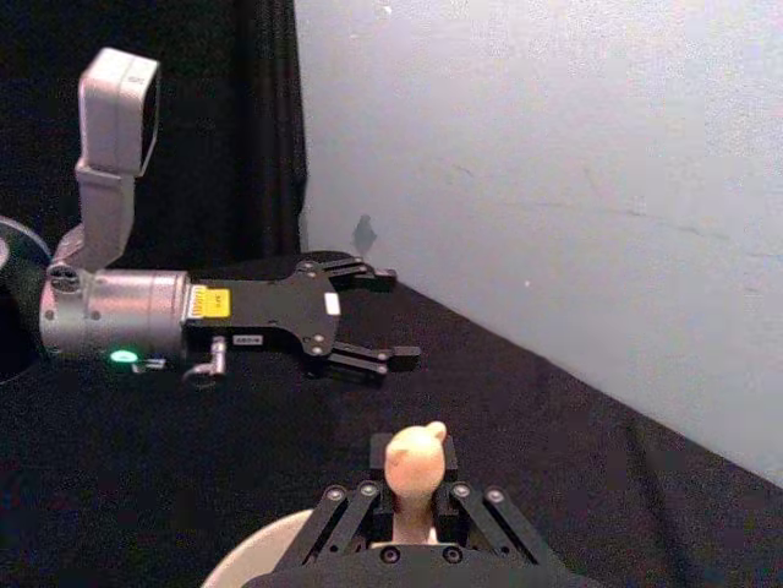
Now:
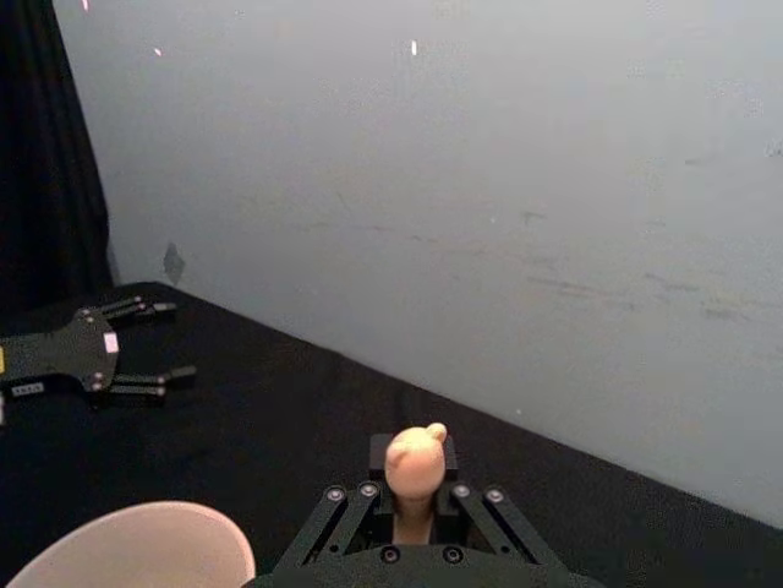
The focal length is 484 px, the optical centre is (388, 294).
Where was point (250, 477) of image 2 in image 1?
hidden
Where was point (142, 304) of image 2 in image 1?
[362, 266]
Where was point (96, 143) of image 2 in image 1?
[307, 111]
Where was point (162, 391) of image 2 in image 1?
[382, 369]
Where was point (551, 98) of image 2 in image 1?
out of view
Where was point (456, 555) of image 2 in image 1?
on the gripper
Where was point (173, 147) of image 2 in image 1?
[385, 113]
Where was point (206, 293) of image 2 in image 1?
[393, 270]
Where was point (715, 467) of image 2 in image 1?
out of view
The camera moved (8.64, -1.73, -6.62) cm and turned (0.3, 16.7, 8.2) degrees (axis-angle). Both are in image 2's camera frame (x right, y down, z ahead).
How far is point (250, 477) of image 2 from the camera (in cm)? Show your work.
In image 1: hidden, so can't triangulate
Depth by eye ~ 43.2 cm
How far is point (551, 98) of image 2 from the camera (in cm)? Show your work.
In image 1: out of view, so can't triangulate
Depth by eye ~ 39.6 cm
